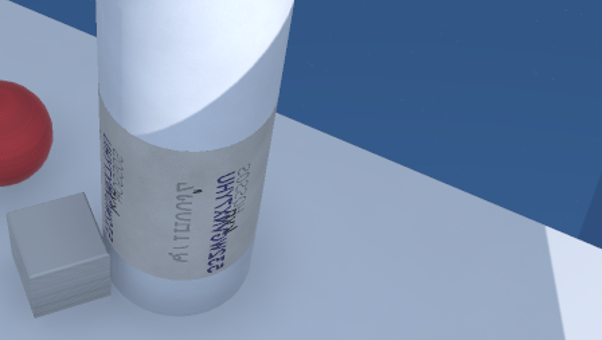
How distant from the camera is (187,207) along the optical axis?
569 mm

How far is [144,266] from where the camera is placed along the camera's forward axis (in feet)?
2.031

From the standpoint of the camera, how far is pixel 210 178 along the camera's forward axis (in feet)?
1.812

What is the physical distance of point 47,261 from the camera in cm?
61.4

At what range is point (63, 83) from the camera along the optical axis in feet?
2.455
